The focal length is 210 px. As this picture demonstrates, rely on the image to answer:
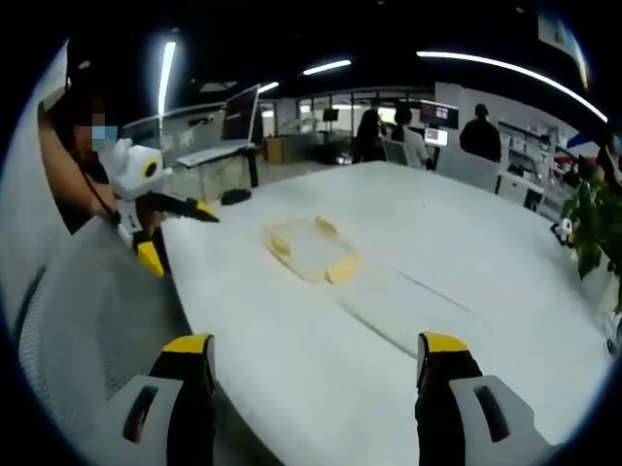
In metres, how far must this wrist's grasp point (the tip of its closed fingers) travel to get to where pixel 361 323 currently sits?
0.112

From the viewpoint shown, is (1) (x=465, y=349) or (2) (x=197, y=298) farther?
(2) (x=197, y=298)

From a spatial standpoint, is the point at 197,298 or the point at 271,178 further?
the point at 271,178

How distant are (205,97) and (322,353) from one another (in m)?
6.202

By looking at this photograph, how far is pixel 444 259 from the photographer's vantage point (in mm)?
314

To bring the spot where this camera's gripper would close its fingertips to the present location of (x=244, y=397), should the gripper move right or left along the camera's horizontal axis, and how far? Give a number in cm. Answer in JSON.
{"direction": "left", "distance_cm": 7.7}

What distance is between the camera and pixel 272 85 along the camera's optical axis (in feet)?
14.792

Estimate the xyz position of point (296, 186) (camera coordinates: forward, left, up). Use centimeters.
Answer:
(68.9, 6.0, 17.8)

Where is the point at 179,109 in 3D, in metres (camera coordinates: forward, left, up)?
(3.789, 3.607, 3.469)

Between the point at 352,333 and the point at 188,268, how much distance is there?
28.9cm

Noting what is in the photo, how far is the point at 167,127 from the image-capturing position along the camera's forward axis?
3.847 meters

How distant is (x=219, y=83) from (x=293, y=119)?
2.414 meters

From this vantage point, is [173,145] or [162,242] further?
[173,145]

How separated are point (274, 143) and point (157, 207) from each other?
16.183 ft

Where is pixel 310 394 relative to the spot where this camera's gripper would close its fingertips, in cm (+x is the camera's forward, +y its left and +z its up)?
(2.3, 1.5, -8.9)

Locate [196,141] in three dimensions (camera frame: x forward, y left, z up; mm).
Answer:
(4387, 3130, 2603)

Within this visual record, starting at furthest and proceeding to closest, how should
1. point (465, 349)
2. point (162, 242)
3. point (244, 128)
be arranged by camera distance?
point (244, 128), point (162, 242), point (465, 349)

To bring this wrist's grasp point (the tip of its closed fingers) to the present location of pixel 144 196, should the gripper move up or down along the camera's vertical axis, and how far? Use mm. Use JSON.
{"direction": "up", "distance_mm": 120}

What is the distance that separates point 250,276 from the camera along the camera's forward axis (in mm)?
299

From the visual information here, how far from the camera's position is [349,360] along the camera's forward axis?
181mm

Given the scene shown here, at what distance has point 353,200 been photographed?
560mm

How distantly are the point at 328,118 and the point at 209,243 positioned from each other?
15.955 ft

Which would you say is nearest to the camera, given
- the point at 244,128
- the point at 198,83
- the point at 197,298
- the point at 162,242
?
the point at 197,298

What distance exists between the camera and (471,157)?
1001mm

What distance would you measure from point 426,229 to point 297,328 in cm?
35.0

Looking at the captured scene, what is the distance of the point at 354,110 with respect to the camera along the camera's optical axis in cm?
481.5

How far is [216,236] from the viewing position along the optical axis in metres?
0.406
